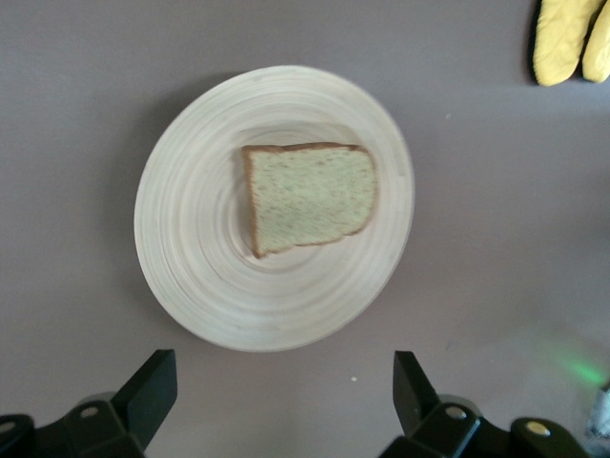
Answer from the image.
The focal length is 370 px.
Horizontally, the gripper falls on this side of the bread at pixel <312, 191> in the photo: left
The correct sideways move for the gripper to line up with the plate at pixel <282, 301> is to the left.
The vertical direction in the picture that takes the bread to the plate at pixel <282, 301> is down.
